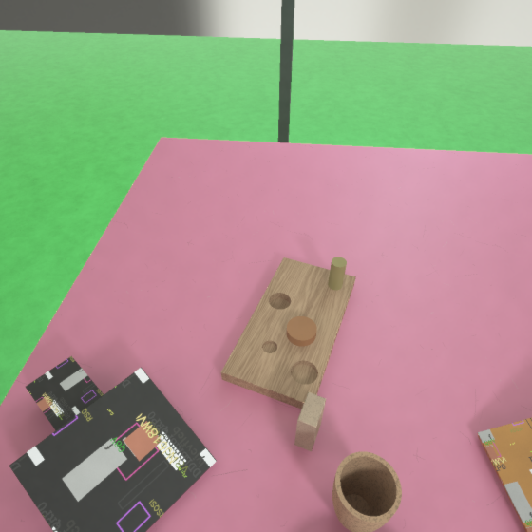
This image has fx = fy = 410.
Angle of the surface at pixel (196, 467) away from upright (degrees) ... 69 deg
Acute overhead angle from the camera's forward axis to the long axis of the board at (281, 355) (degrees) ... 22 deg
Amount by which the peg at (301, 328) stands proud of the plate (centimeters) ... 1.2 cm
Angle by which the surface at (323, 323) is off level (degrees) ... 0 deg
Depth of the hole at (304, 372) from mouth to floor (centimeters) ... 0.9 cm
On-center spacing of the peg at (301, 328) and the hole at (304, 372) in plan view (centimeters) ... 5.7 cm
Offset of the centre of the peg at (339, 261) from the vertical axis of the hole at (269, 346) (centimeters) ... 14.4 cm
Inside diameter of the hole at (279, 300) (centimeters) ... 3.1 cm
